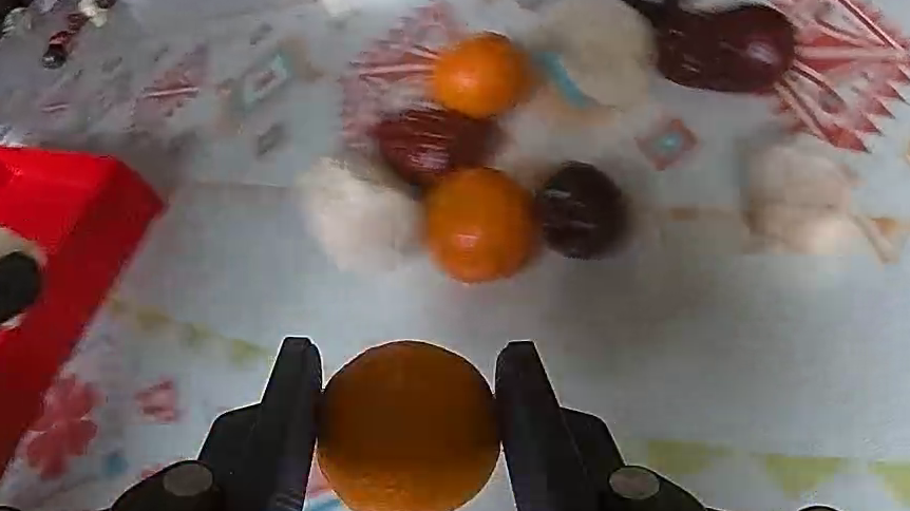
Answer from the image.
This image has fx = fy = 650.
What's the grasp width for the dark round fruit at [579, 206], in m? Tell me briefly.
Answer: The dark round fruit at [579, 206]: about 0.03 m.
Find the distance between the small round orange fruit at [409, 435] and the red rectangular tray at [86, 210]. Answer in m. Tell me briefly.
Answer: Around 0.23 m.
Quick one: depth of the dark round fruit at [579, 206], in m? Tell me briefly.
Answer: I'd estimate 0.18 m.
